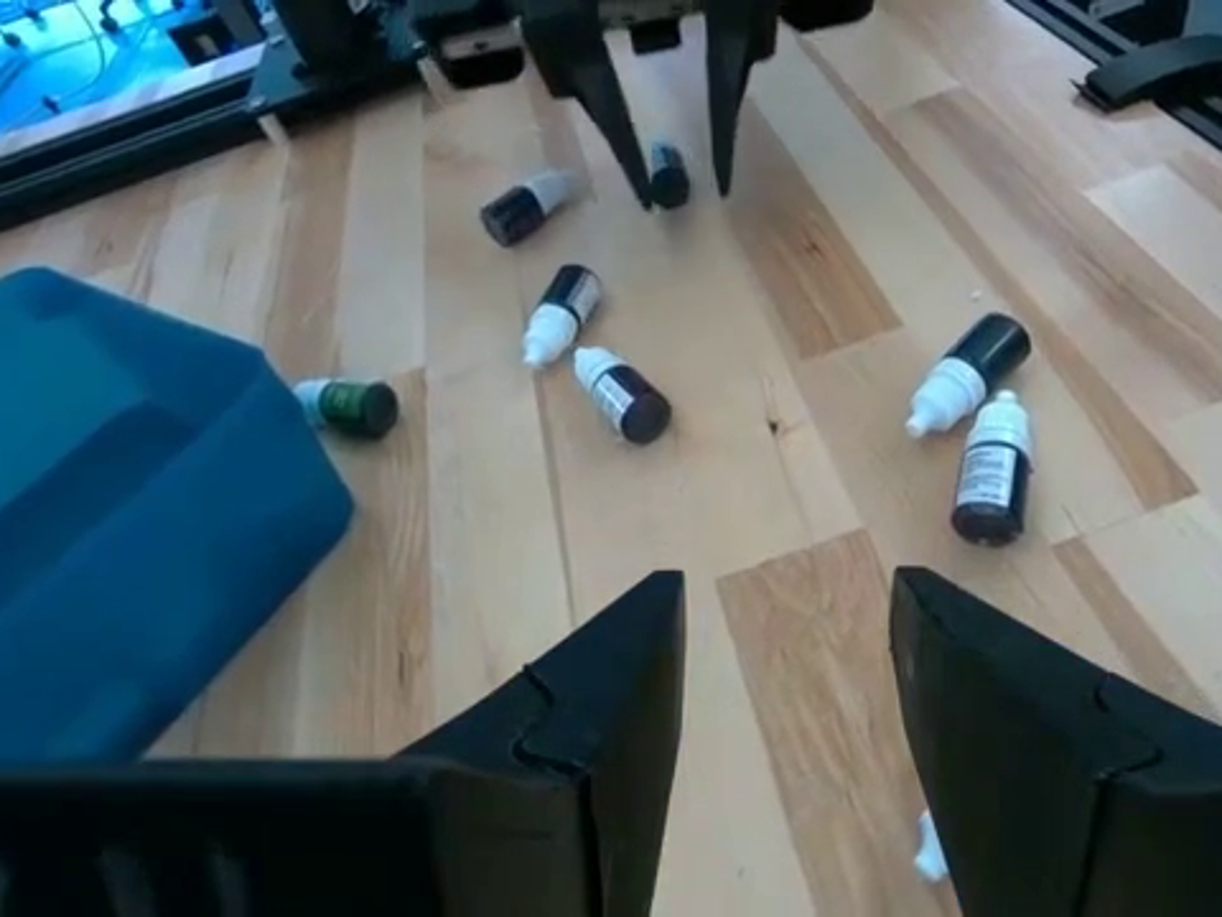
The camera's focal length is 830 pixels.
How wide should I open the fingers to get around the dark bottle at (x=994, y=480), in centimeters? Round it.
2 cm
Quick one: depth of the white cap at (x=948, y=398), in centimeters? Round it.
24 cm
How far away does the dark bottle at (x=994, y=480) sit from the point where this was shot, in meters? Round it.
0.22 m
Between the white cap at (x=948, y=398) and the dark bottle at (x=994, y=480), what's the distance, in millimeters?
36 mm
